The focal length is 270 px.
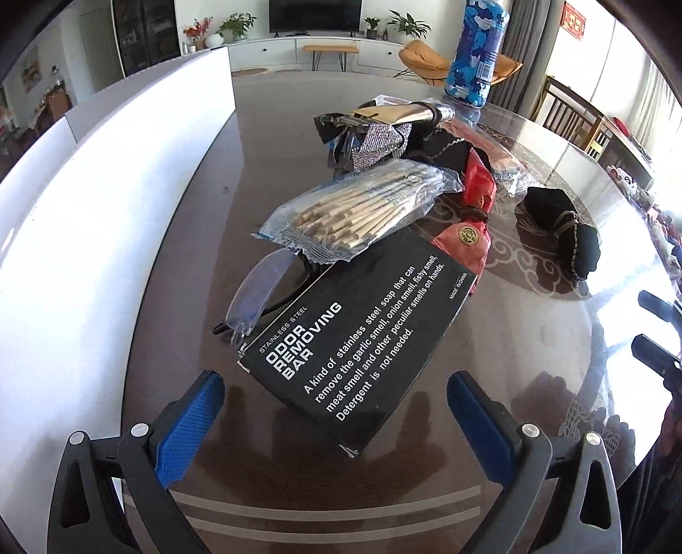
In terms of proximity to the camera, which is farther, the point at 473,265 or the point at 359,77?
the point at 359,77

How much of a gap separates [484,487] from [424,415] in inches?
2.43

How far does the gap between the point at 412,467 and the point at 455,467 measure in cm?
2.5

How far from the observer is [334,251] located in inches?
4.01

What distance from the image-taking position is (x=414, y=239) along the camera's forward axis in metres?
0.133

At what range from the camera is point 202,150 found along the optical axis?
0.214 metres

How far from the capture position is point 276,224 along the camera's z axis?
11.5 centimetres

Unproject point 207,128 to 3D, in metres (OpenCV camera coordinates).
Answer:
(-0.129, -0.150, 0.209)

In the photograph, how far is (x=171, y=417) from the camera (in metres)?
0.067

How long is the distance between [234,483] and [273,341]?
79 mm

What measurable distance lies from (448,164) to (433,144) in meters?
0.027

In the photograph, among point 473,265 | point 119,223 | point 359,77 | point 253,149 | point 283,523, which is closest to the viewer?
point 283,523

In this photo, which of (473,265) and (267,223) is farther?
(473,265)

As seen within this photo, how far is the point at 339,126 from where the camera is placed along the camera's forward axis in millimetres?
160

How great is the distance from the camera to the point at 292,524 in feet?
0.275

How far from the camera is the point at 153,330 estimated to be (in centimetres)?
13.0

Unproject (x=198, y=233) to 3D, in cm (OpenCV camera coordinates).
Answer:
(-10.3, -3.3, 17.2)

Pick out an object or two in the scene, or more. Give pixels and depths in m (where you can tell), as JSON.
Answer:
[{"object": "metal tube", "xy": [423, 112], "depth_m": 0.195}, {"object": "black box", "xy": [362, 339], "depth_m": 0.101}, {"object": "white box", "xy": [104, 201]}, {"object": "glittery bow", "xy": [380, 142], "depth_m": 0.169}]
